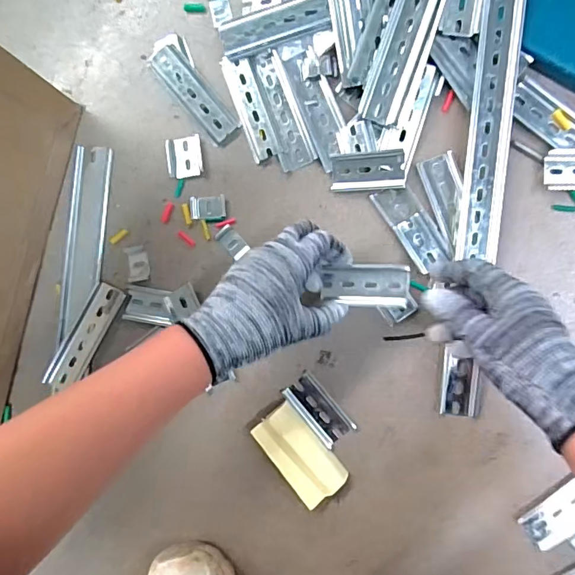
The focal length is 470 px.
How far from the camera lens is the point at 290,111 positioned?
0.462 m

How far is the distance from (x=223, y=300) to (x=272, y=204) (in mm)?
151

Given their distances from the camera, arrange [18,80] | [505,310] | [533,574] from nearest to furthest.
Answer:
1. [505,310]
2. [18,80]
3. [533,574]

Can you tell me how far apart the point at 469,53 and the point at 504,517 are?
0.436 metres

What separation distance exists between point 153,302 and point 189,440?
14.5 centimetres

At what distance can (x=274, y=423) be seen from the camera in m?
0.446

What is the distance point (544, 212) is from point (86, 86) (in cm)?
47.3

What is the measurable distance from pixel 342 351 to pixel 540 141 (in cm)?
26.6

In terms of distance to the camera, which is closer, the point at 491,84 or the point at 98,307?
the point at 491,84

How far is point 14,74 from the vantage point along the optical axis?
1.275ft

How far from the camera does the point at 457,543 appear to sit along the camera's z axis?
0.451m

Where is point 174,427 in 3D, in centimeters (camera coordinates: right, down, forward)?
(-11.5, 14.2, 47.3)

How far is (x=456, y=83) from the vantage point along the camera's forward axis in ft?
1.417

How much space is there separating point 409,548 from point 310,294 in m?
0.266

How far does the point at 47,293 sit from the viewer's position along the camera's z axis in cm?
50.5

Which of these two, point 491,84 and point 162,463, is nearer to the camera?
point 491,84

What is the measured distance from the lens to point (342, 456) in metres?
0.458

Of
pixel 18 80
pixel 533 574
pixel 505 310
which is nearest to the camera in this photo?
pixel 505 310

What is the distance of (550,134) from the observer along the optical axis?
429 mm

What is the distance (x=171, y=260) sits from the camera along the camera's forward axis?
0.477 meters

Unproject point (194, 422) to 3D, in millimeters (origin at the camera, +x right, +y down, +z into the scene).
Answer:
(-94, 137, 473)

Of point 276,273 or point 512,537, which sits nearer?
point 276,273

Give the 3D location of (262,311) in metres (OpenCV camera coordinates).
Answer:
(-0.018, 0.018, 0.347)
